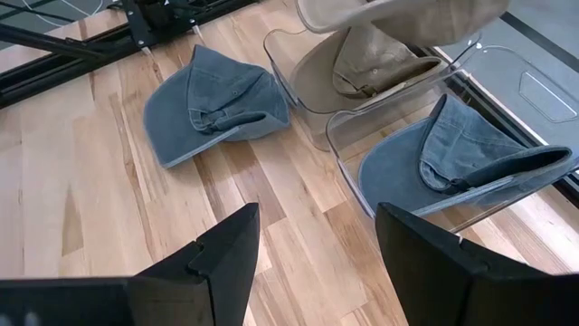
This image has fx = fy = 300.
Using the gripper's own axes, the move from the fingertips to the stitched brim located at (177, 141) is 19.4 cm to the left, 7.3 cm down and 34.5 cm forward.
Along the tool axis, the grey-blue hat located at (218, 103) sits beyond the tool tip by 39.3 cm.
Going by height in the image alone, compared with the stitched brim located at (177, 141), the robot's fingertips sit lower.
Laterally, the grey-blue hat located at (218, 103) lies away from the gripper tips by 13.8 cm to the left.
